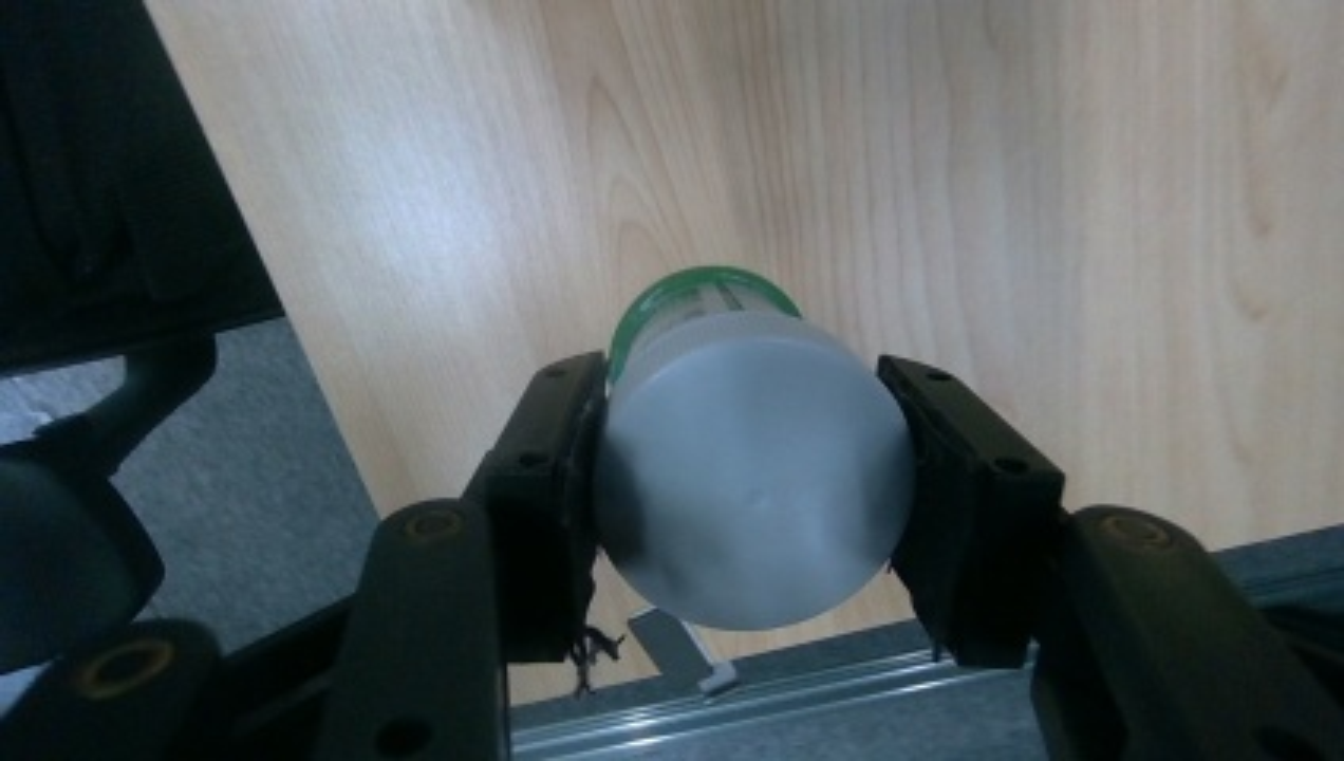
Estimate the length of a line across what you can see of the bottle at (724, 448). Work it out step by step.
Real size ≈ 3.6 cm
Edges: (600, 448), (911, 448)
Size in pixels = 911 - 600 = 311 px
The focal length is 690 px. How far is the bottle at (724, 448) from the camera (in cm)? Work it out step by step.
Distance from the camera = focal length × real size / size in pixels = 690 × 3.6 / 311 = 8.0 cm
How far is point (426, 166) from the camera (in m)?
0.227
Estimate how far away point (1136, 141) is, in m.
0.237
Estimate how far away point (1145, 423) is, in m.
0.278
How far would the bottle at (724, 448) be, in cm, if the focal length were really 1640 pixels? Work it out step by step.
Distance from the camera = focal length × real size / size in pixels = 1640 × 3.6 / 311 = 19.0 cm
